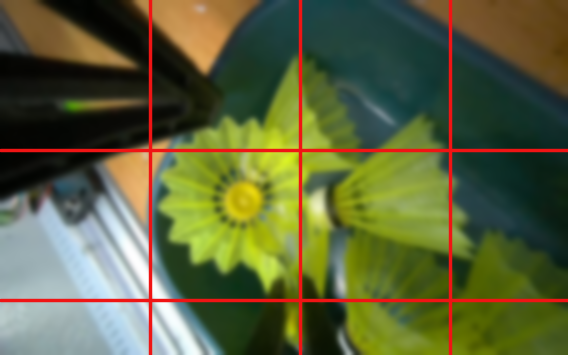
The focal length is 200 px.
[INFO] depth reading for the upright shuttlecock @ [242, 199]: 11.9cm
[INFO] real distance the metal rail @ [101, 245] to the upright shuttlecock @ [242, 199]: 21.8cm
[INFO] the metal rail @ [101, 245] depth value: 22.4cm
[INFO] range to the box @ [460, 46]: 6.1cm
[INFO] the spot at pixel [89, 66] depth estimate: 4.9cm
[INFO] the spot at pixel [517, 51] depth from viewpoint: 10.7cm
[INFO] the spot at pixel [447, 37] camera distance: 6.2cm
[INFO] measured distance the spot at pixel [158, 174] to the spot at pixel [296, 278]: 8.6cm
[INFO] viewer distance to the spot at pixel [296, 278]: 9.0cm
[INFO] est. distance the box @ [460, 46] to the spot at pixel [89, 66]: 10.4cm
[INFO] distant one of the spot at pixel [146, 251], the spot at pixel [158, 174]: the spot at pixel [146, 251]
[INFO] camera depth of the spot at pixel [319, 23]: 8.4cm
